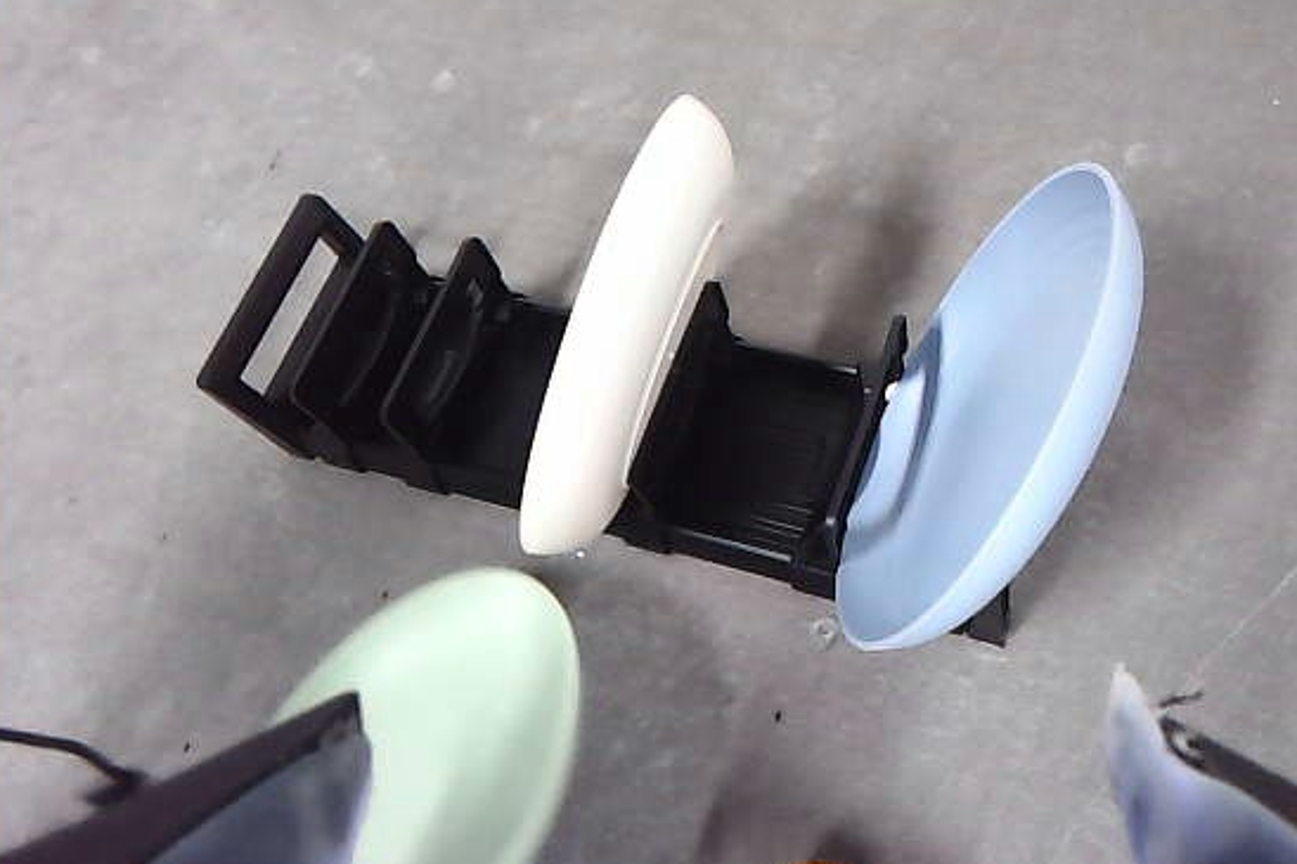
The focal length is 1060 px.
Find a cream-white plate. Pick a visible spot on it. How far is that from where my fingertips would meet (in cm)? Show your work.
Where the fingertips would meet: pixel (749, 723), depth ≈ 13.4 cm
Cream-white plate: pixel (626, 320), depth ≈ 36.2 cm
Forward = object depth - fingertip depth = 36.2 - 13.4 = 22.8 cm
Right of the fingertips ≈ -4.2 cm
Down from the fingertips ≈ -9.3 cm
Total distance = sqrt(forward^2 + right^2 + down^2) = sqrt(22.8^2 + (-4.2)^2 + (-9.3)^2) = 25.0 cm
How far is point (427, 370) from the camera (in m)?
0.516
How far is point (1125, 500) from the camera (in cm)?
48.3
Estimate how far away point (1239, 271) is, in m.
0.512
